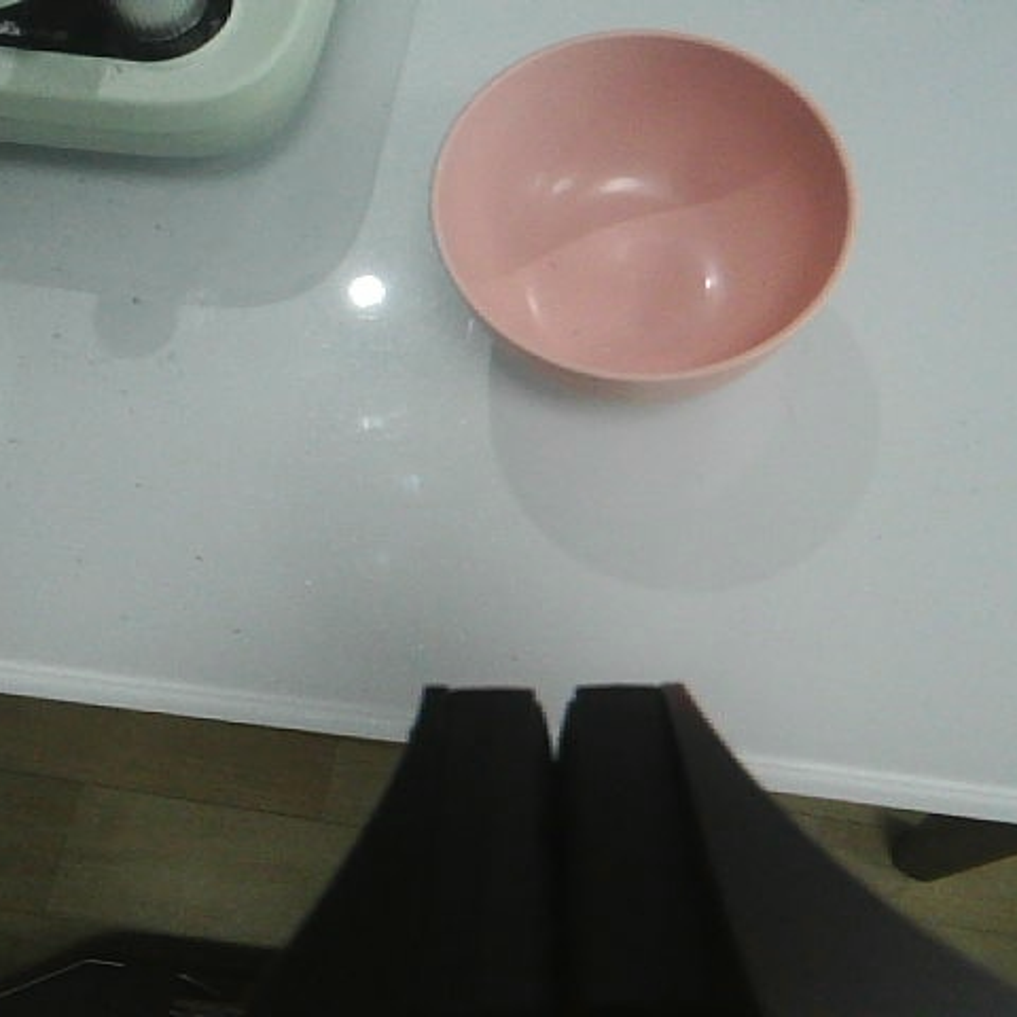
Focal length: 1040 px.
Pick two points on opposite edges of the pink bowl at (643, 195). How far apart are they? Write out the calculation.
Actual span ≈ 13.5 cm
Opposite edges: (433, 206), (850, 206)
Apparent span = 850 - 433 = 417 px
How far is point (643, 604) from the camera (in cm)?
34.4
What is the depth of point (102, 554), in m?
0.353
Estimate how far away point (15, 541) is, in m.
0.355
